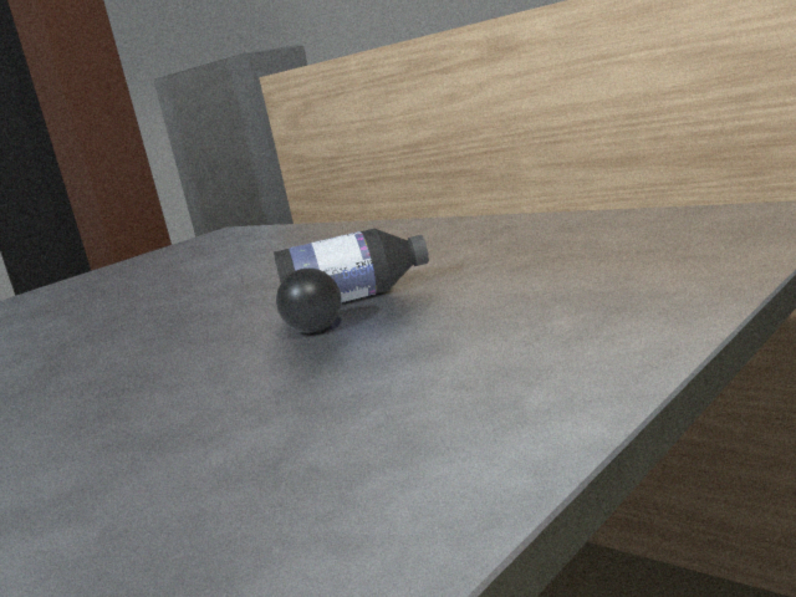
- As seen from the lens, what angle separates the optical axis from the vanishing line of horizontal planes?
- 15°
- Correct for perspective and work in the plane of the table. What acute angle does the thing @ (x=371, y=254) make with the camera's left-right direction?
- 12°
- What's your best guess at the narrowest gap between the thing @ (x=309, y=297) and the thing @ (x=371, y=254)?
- 0.8 in
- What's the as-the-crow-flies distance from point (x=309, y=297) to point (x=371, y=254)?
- 4.2 in
